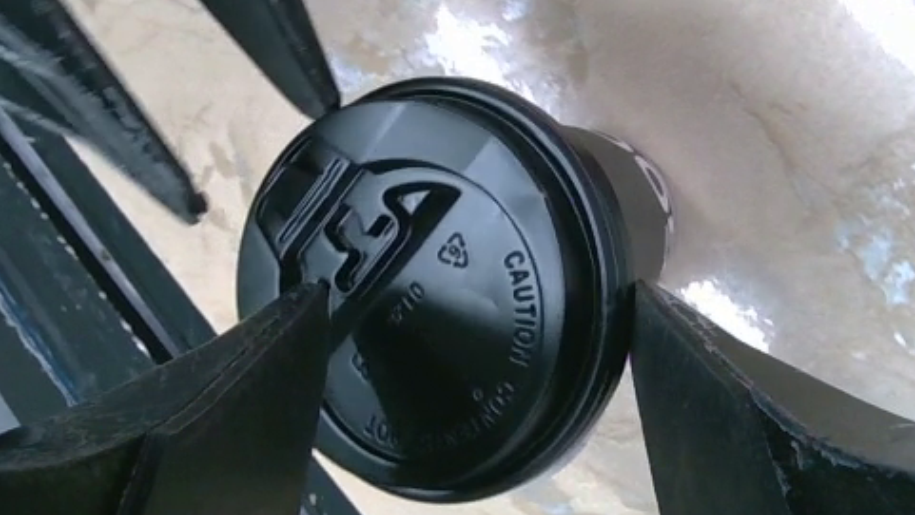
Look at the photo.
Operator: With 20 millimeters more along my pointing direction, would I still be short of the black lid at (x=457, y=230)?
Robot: nope
